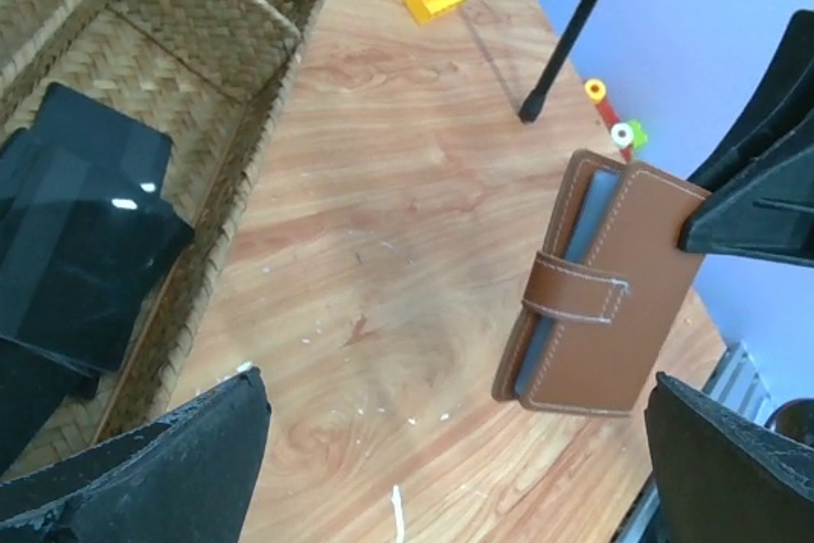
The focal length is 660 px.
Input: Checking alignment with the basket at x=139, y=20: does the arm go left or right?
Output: My answer: left.
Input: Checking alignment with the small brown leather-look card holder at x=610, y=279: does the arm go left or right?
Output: My answer: right.
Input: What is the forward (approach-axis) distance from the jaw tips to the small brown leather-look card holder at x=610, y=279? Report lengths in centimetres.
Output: Estimated 8.6 cm.
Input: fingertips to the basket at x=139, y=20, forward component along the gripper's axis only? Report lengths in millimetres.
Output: The basket at x=139, y=20: 232 mm.
